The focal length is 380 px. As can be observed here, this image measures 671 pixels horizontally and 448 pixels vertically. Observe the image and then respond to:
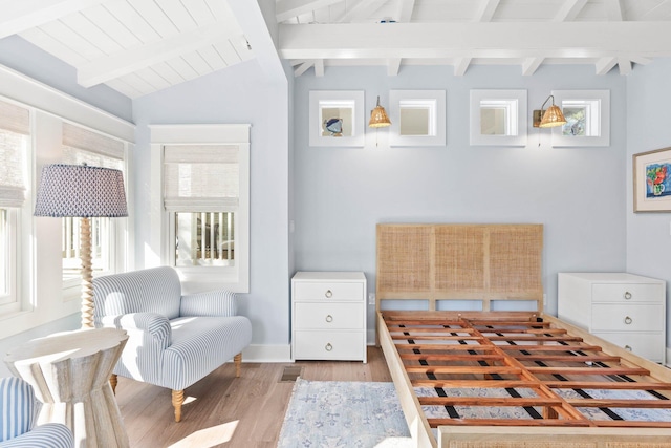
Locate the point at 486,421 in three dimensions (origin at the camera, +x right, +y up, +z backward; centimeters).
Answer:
(63, -82, -159)

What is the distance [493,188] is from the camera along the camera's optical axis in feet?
12.0

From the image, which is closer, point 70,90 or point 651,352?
point 70,90

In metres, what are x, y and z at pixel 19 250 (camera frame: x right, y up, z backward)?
(-1.82, -0.15, -2.21)

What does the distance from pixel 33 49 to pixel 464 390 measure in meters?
3.48

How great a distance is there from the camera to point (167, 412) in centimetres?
236

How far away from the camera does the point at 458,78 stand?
3.63m

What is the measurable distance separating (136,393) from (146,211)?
4.79 feet

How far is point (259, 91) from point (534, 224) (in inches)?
110

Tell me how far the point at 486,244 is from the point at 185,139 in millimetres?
2851

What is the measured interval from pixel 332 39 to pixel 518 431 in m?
2.50

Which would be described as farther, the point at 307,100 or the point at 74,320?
the point at 307,100

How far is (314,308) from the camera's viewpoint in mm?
3145

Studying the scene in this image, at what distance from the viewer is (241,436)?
2.10 metres

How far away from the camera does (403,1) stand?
285 cm

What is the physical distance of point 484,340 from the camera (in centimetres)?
272

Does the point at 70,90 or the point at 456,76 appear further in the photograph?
the point at 456,76

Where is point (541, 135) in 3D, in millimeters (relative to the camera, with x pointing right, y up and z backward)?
(1951, 834, -3625)

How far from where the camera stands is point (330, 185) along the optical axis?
3.65m

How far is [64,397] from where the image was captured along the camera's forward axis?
157 cm

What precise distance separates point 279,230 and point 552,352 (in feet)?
7.62
